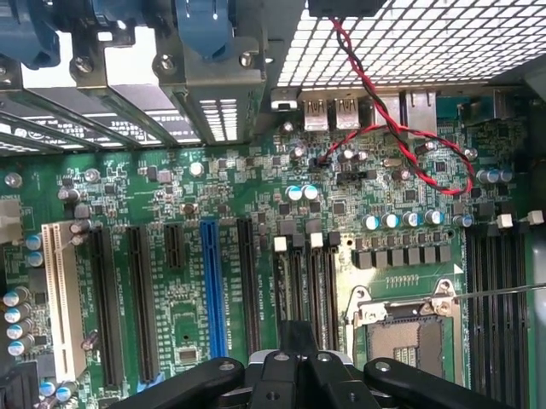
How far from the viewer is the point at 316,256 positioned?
20.3cm

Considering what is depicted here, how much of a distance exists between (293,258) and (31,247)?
0.145 meters

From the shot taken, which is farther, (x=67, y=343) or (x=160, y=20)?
(x=67, y=343)

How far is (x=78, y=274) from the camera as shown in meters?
0.191

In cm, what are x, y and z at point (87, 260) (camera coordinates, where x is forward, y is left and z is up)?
(19.2, 10.6, -3.0)

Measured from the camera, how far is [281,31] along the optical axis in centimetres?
10.2

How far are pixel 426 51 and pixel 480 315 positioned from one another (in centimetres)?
17.3

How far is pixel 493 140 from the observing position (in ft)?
0.698

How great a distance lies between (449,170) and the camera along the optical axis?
211mm

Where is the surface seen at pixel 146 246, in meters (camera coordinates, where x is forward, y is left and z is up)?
(0.193, 0.072, -0.022)

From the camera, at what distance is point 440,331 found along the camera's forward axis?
0.213 m

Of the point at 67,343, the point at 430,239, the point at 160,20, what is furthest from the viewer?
the point at 430,239

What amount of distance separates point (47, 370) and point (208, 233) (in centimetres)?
12.0

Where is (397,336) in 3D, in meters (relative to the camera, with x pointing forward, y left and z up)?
(0.210, -0.079, -0.081)

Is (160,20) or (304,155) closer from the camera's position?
(160,20)

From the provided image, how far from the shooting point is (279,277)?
0.202m

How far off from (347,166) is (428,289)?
0.095 m

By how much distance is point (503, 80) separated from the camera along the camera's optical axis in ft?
0.566

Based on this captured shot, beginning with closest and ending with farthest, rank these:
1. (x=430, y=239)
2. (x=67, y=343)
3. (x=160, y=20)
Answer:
(x=160, y=20) → (x=67, y=343) → (x=430, y=239)

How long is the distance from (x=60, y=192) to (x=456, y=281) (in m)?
0.241

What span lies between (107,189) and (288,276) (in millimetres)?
117

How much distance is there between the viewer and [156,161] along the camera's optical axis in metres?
0.193

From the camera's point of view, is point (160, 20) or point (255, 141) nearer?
point (160, 20)
